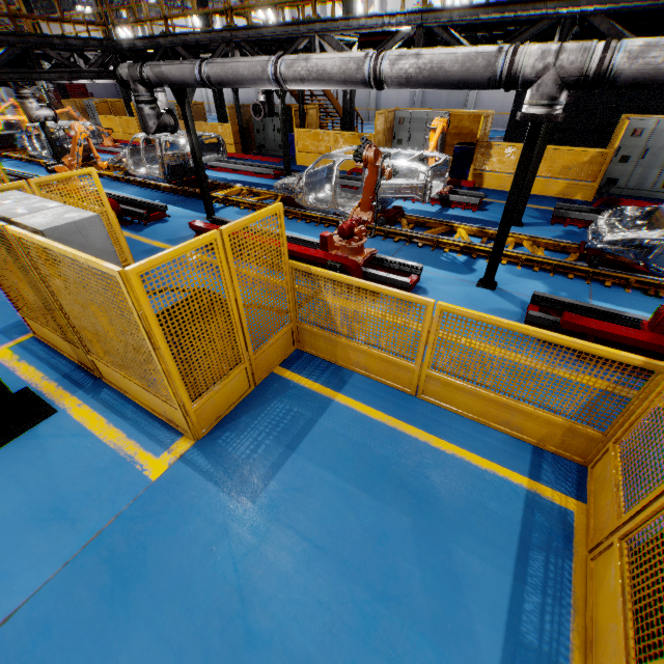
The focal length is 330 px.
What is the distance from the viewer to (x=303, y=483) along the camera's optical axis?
354cm

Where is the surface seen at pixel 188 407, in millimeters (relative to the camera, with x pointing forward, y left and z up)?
(3643, 1577, -825)

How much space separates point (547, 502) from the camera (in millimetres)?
3354

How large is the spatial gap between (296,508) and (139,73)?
389 inches

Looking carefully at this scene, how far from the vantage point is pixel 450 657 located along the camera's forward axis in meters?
2.48

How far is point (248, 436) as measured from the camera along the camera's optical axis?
401 cm

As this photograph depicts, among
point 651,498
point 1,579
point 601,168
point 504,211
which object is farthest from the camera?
point 601,168

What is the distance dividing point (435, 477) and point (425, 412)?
878 mm

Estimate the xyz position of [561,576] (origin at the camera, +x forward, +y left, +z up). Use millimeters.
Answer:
(2863, -1982, -2107)

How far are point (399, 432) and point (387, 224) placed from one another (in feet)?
20.8

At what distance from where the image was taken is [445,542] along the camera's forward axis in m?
3.08

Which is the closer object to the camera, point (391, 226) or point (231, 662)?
point (231, 662)

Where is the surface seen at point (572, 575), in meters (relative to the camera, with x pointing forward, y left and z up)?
(2.87, -2.08, -2.10)

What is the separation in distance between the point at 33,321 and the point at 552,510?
7.25 meters

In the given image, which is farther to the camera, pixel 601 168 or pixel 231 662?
pixel 601 168

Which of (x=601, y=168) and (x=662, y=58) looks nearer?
(x=662, y=58)

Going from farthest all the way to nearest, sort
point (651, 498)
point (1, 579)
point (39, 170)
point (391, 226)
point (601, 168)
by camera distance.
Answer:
point (39, 170), point (601, 168), point (391, 226), point (1, 579), point (651, 498)

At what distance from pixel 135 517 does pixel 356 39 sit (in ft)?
29.9

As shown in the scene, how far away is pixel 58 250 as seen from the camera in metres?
3.01

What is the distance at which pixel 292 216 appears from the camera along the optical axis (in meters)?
10.0

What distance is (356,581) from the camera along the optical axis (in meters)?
2.85

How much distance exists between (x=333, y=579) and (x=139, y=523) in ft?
6.40

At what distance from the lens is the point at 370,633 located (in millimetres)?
2588
